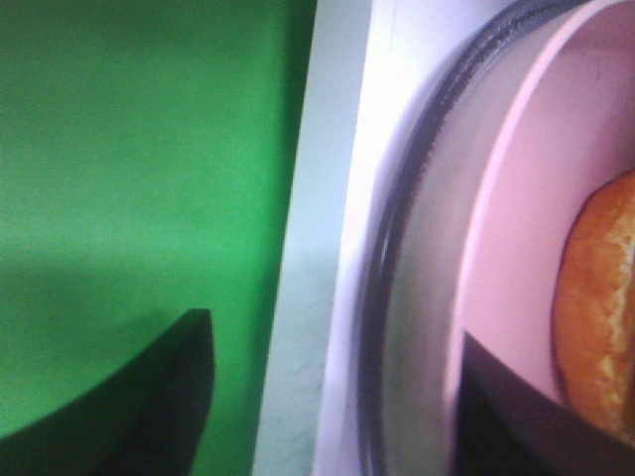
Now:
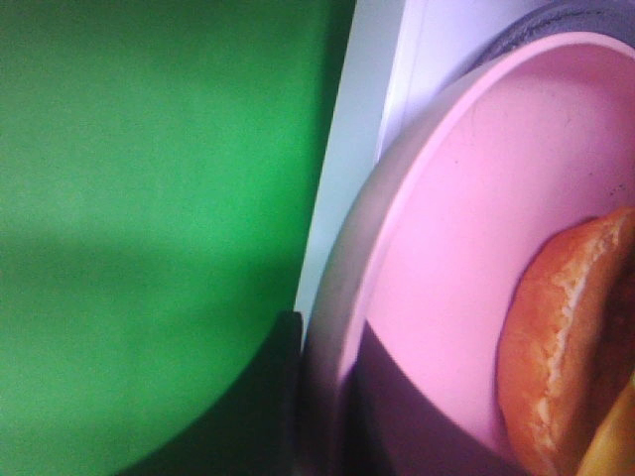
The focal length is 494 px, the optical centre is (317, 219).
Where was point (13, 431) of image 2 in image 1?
out of view
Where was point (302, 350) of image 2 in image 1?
on the gripper
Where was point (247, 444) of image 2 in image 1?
on the gripper
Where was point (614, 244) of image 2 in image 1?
out of view
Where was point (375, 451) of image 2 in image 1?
on the gripper
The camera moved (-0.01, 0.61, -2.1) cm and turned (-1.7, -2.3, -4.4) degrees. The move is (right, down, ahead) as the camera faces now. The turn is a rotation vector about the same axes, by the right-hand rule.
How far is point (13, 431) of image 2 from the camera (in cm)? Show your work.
Match in image 1: out of view, so can't triangulate
Depth by eye ≈ 14.9 cm
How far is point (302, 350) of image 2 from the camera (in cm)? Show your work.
Match in image 1: it moves with the camera, so can't triangulate
Depth by eye ≈ 10.1 cm
